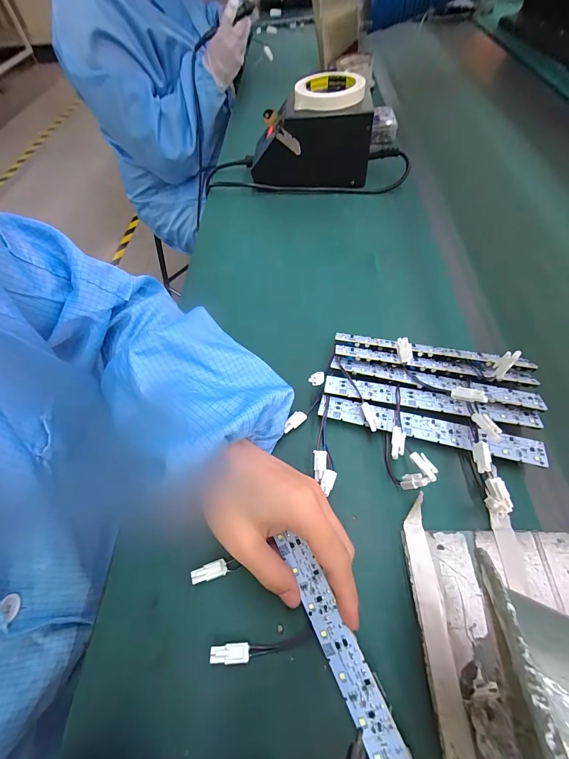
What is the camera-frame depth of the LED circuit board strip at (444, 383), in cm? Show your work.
Edges: (341, 365), (545, 403)
Physical span across the view ~ 20.0 cm
Span in pixels = sqrt((545 - 341)**2 + (403 - 365)**2) = 208 px
Focal length ~ 320 px
Distance from the camera = focal length * physical span / span in pixels = 320 * 20.0 / 208 = 30.8 cm
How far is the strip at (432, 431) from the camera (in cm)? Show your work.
Edges: (319, 405), (546, 455)
Physical span across the view ~ 21.0 cm
Span in pixels = sqrt((546 - 319)**2 + (455 - 405)**2) = 232 px
Distance from the camera = focal length * physical span / span in pixels = 320 * 21.0 / 232 = 29.0 cm
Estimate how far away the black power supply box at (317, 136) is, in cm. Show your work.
Edges: (256, 144), (370, 143)
Physical span across the view ~ 18.3 cm
Span in pixels = sqrt((370 - 256)**2 + (144 - 143)**2) = 114 px
Distance from the camera = focal length * physical span / span in pixels = 320 * 18.3 / 114 = 51.4 cm
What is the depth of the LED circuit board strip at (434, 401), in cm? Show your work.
Edges: (324, 384), (541, 421)
Physical span across the view ~ 20.6 cm
Span in pixels = sqrt((541 - 324)**2 + (421 - 384)**2) = 220 px
Distance from the camera = focal length * physical span / span in pixels = 320 * 20.6 / 220 = 30.0 cm
